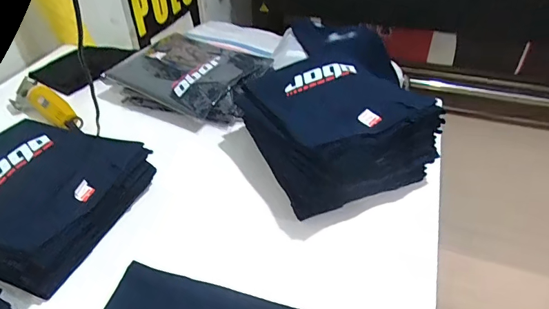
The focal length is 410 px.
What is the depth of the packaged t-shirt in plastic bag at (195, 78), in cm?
112.2
